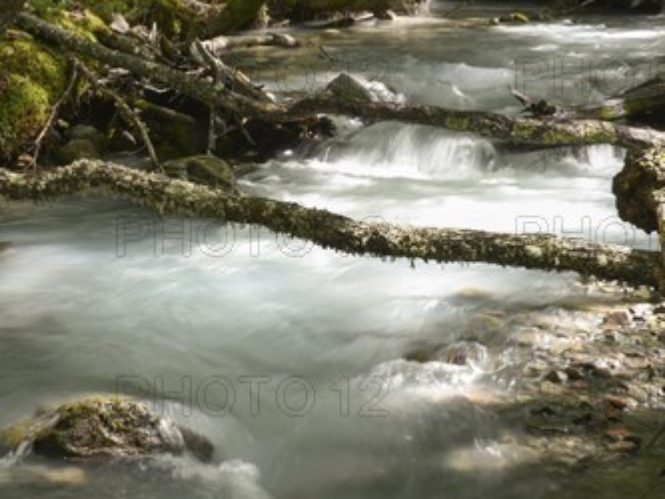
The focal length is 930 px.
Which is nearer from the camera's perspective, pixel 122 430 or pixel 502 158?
pixel 122 430

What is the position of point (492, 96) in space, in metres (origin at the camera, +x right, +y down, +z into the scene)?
(1.84, -1.75, 10.88)

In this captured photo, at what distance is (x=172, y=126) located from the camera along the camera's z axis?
29.3ft

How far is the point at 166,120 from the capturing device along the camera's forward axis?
895 cm

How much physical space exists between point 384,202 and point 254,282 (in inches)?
76.3

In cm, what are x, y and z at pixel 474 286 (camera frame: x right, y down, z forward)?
(101, 26, 665)

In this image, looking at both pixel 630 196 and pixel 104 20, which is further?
pixel 104 20

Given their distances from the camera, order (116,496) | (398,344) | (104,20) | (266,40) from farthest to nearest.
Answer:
(266,40), (104,20), (398,344), (116,496)

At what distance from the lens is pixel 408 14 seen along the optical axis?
1525 centimetres

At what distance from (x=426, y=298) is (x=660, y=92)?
358cm

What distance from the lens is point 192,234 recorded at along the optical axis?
8168 mm

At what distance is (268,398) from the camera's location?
5494 mm

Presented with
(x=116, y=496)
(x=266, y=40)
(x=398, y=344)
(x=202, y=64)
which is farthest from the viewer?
(x=266, y=40)

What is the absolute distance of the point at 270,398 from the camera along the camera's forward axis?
5.49 metres

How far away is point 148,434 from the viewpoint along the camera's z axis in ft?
15.4

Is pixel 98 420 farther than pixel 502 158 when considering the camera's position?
No

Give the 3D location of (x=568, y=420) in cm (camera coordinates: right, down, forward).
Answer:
(121, 88, 481)

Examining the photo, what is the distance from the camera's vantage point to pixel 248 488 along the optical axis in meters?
4.63

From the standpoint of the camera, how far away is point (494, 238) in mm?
4270

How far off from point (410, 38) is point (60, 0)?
5.32 meters

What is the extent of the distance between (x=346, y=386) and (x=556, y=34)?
9541 millimetres

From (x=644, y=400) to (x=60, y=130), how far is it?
5856 millimetres

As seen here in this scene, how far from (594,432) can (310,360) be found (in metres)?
1.96
